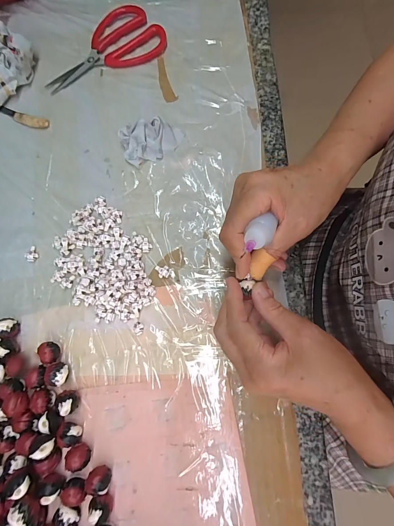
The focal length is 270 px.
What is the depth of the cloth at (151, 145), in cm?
30.3
